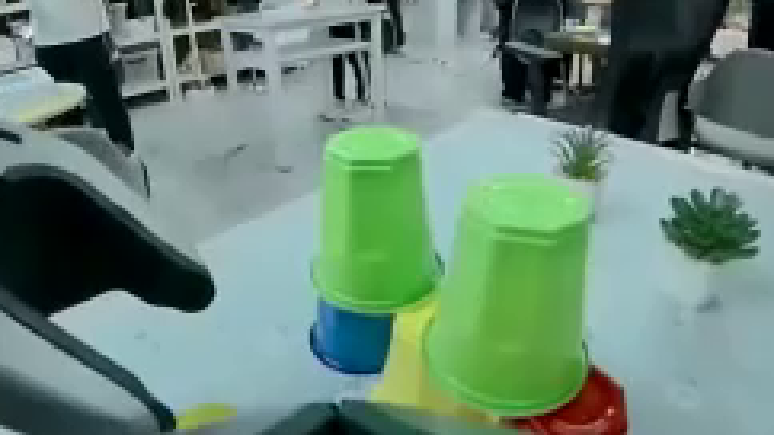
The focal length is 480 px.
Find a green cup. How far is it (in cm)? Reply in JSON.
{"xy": [379, 267], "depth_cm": 23.4}
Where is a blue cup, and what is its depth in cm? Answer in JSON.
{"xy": [350, 340], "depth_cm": 28.4}
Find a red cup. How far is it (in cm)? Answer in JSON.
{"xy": [590, 420], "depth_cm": 16.2}
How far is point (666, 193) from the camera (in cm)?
47.4
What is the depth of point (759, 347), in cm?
26.3
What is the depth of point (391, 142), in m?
0.234
